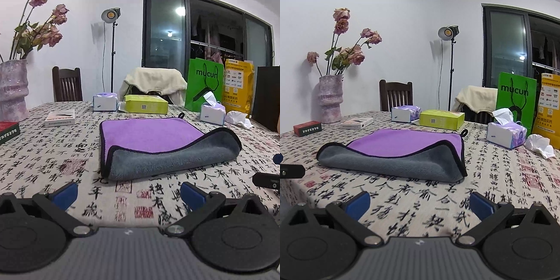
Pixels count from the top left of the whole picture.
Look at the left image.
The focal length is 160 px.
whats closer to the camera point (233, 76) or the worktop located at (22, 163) worktop located at (22, 163)
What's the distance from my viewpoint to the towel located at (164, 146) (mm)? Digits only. 342
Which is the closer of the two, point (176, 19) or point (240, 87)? point (240, 87)
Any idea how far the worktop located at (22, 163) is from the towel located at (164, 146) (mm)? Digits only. 293
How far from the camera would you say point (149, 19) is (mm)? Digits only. 1809
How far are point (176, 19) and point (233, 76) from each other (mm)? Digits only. 1813
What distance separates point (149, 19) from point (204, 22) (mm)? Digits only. 1732
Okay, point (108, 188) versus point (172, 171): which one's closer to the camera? point (108, 188)
